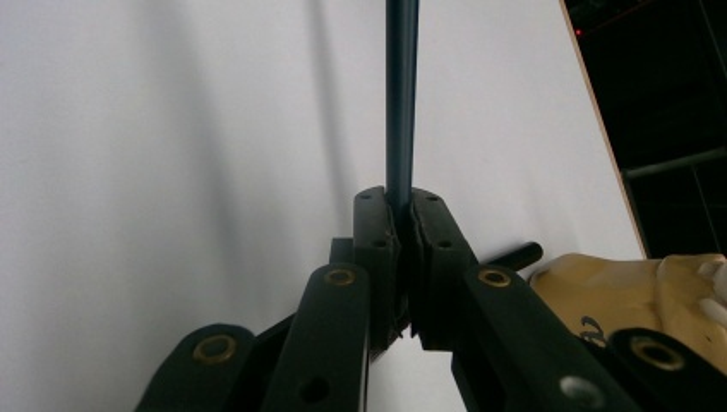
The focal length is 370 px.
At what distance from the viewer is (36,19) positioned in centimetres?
9.6

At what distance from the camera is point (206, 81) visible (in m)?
0.12

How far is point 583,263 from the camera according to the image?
0.19 metres

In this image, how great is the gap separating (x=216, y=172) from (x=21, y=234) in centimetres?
4.8

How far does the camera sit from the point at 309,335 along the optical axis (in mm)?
55

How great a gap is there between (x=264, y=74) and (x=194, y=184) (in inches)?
1.97

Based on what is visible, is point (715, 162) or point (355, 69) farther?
point (715, 162)

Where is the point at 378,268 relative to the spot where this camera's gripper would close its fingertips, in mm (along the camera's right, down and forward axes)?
(-6, 6, -36)

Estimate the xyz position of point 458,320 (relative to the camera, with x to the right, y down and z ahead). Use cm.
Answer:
(1.9, 2.3, 7.5)

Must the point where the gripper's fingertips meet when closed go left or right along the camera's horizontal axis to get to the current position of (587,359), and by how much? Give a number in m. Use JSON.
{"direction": "right", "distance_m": 0.021}

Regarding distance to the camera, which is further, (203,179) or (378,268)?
(203,179)

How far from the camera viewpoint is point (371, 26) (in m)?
0.18

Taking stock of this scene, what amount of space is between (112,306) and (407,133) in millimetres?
83

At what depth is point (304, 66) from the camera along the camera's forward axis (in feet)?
0.48

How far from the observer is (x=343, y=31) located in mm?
166

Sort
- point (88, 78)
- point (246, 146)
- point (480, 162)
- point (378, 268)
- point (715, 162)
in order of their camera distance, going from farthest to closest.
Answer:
point (715, 162)
point (480, 162)
point (246, 146)
point (88, 78)
point (378, 268)

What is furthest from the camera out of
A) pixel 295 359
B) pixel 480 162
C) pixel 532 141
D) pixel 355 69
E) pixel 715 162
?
pixel 715 162

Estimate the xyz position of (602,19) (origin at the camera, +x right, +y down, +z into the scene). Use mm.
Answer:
(1065, -826, 1639)

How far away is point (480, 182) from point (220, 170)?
0.14m

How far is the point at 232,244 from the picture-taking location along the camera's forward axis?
0.371 feet

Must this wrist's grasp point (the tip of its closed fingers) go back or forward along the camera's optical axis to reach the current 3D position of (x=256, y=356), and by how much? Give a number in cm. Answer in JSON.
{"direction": "back", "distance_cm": 5.3}

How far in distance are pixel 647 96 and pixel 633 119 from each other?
0.11 m

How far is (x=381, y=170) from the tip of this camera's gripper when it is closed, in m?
0.05

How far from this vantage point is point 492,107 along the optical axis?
236mm

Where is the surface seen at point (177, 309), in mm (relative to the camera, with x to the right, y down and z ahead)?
(-50, 28, 100)

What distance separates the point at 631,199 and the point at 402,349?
1.63 metres
